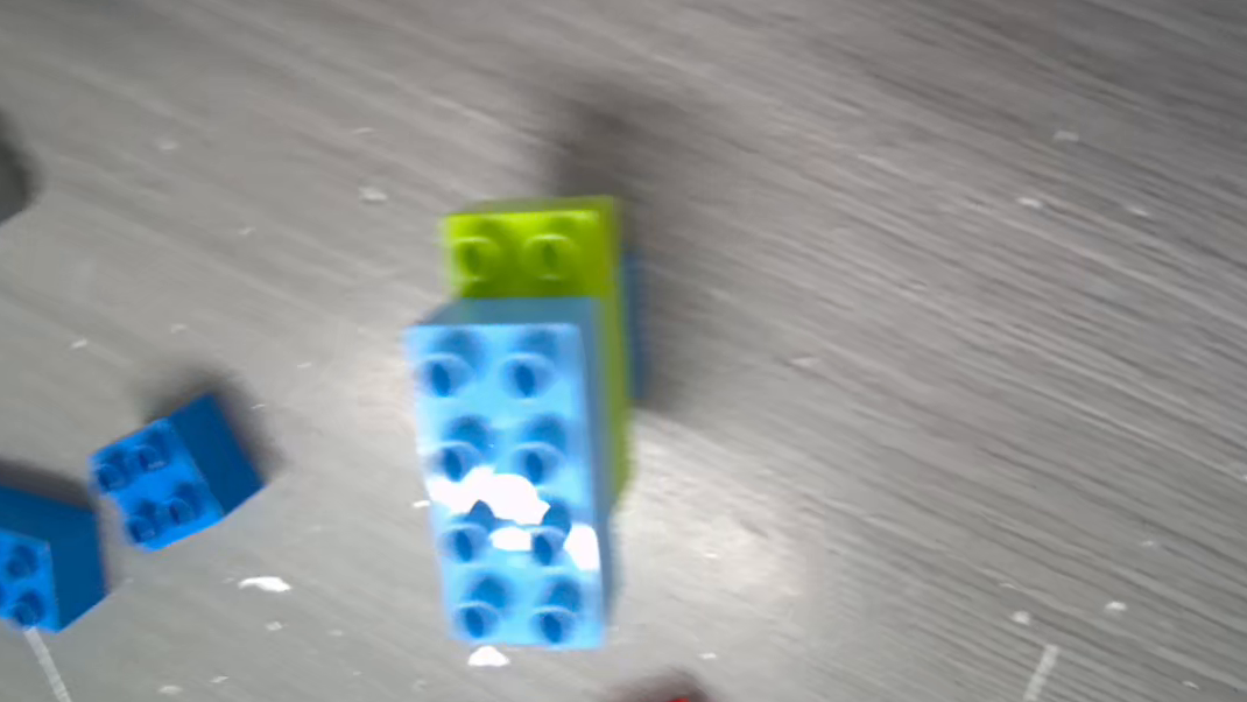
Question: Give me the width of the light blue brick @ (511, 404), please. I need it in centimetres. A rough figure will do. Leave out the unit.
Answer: 3

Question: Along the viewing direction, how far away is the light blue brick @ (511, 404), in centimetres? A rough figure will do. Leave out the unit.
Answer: 14

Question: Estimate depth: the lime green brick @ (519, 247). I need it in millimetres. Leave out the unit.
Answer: 150

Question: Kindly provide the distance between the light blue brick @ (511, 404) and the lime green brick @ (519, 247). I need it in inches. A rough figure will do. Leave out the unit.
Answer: 1

